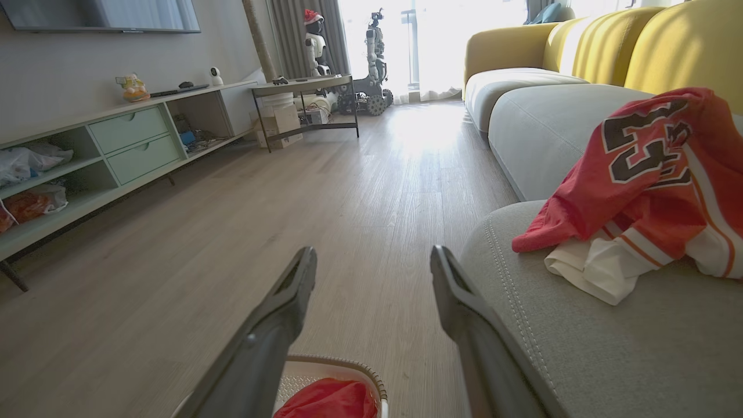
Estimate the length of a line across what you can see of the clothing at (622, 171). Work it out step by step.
True span: about 16.1 cm
Edge pixels: (611, 115), (644, 272)
Span in pixels = sqrt((644 - 611)^2 + (272 - 115)^2) = 160 px
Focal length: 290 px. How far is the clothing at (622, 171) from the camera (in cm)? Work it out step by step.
Depth = focal length * true span / span in pixels = 290 * 16.1 / 160 = 29.2 cm
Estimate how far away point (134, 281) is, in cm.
100.4
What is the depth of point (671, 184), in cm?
25.7
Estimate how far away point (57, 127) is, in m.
1.146
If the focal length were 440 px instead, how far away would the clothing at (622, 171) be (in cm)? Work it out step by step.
Depth = focal length * true span / span in pixels = 440 * 16.1 / 160 = 44.3 cm
